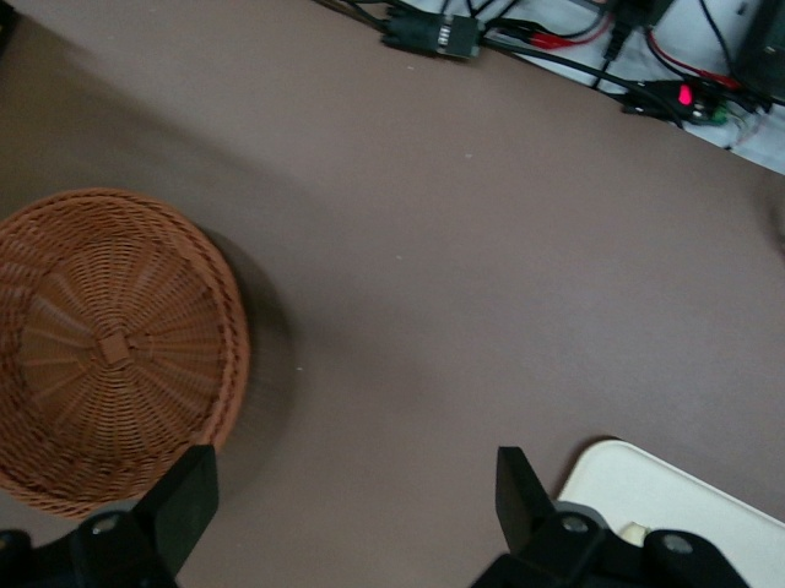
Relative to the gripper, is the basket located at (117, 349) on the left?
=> yes
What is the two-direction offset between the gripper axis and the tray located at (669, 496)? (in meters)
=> The sideways and vertical offset from the gripper's axis to the tray located at (669, 496) is 0.252 m right and 0.158 m down.
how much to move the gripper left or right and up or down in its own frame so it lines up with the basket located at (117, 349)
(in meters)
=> The gripper should go 0.253 m left and 0.043 m down.
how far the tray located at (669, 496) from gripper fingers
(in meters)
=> I'd put it at 0.372 m.
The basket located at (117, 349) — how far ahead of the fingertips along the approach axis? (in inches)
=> It's 11.3 in.
